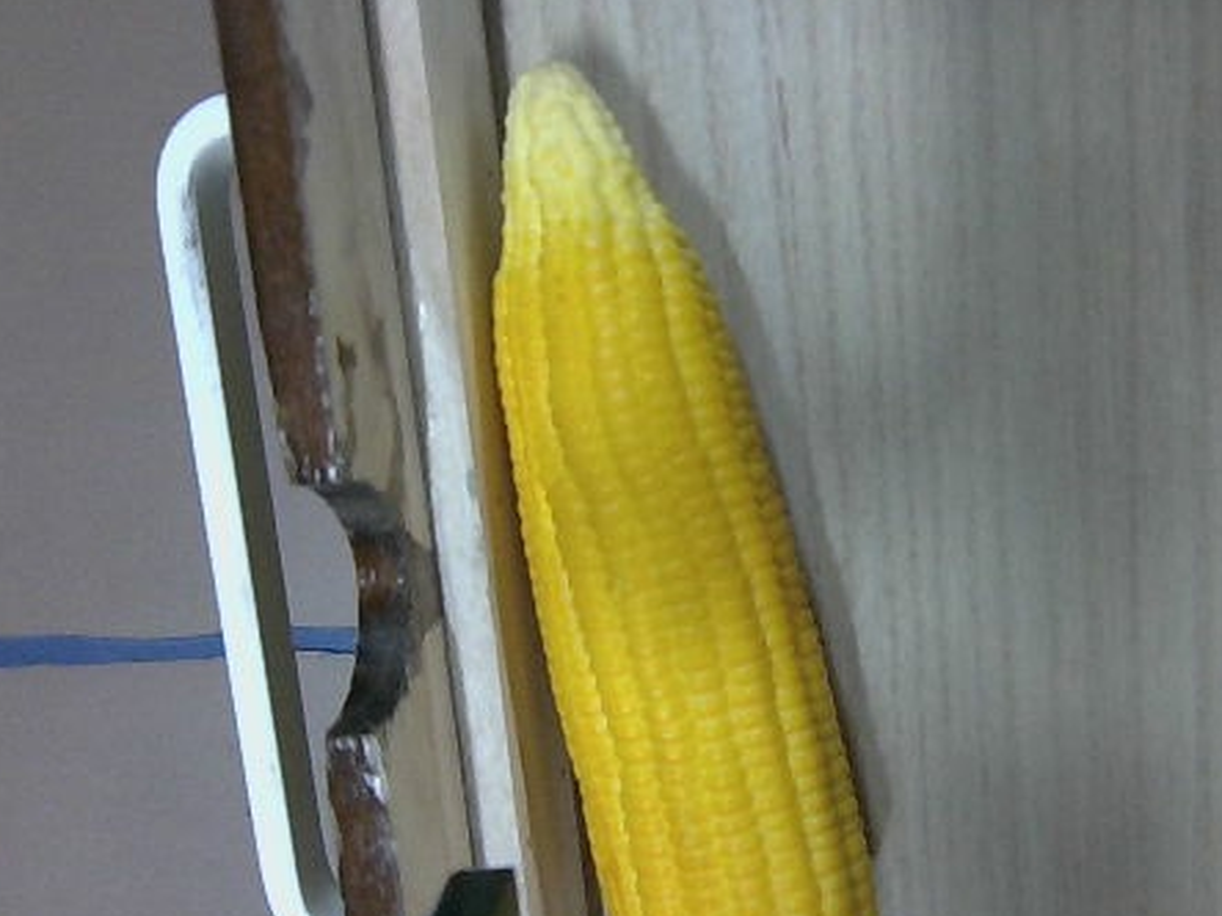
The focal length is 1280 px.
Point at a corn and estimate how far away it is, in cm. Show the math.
Pixel: (671, 704)
Edge pixels: (535, 608), (795, 546)
Size in the image = sqrt((795 - 535)^2 + (608 - 546)^2) = 267 px
Real size: about 3.6 cm
Distance = focal length * real size / size in the image = 1280 * 3.6 / 267 = 17.3 cm
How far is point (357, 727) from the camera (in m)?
0.165
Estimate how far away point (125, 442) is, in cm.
38.0
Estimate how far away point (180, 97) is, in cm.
36.8
